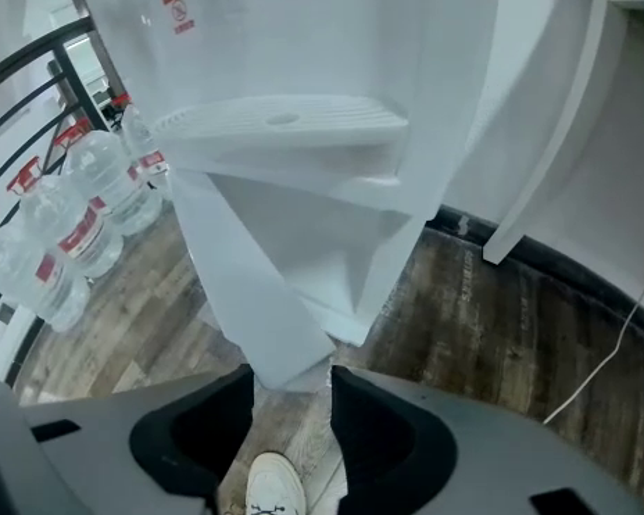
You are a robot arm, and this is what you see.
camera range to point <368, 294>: 0.296 metres
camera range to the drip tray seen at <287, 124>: 0.101 metres
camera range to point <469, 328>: 0.447 metres
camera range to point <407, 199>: 0.121 metres
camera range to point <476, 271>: 0.532 metres
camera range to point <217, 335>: 0.453 metres
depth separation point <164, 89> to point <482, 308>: 0.340 metres
